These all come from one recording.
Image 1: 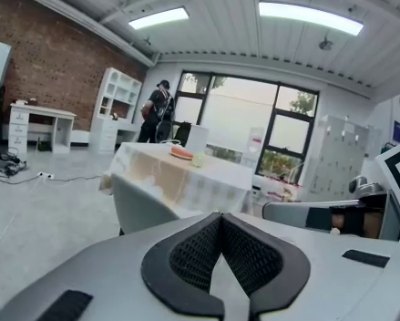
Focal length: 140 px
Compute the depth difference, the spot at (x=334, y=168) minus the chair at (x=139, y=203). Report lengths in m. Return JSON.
{"answer_m": 1.29}
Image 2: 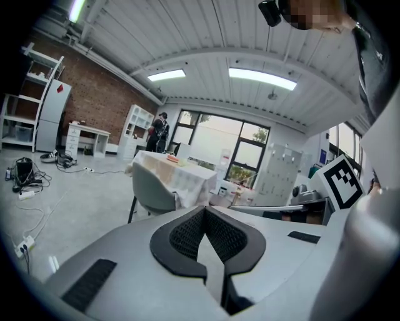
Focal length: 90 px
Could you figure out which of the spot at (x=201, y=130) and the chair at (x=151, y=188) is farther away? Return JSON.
{"answer": "spot at (x=201, y=130)"}
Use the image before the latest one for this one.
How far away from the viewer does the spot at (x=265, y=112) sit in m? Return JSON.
{"answer_m": 2.73}
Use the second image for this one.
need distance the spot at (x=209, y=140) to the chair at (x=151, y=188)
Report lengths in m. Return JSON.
{"answer_m": 3.07}
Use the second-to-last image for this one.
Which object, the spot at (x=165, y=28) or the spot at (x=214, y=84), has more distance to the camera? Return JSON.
{"answer": "spot at (x=214, y=84)"}
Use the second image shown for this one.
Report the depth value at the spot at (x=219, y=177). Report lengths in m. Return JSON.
{"answer_m": 2.55}
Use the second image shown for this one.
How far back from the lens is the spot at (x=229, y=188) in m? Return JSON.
{"answer_m": 2.60}
